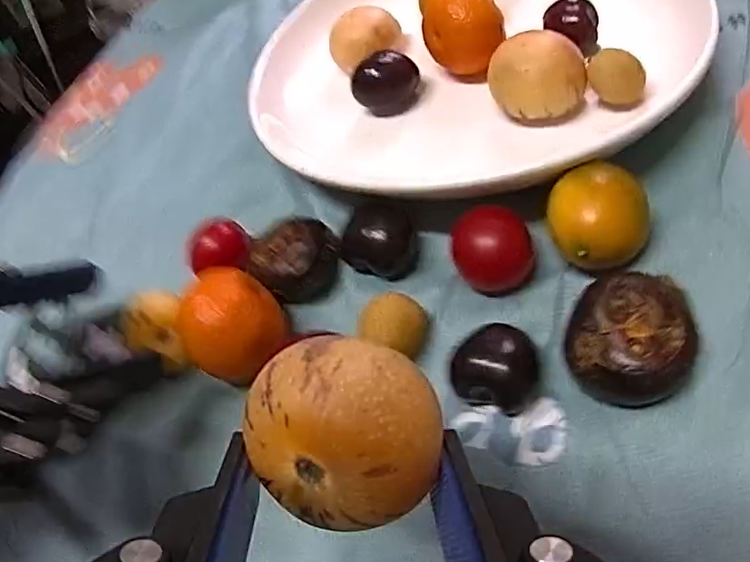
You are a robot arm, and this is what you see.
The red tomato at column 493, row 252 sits 19.1 cm from the camera.
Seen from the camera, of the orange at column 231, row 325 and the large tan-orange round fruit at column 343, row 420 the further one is the orange.
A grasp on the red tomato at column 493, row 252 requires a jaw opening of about 2.9 cm.
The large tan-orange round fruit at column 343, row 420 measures 3.9 cm across.
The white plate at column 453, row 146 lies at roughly 24.4 cm from the camera.
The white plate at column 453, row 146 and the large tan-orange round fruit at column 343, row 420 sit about 17.9 cm from each other.
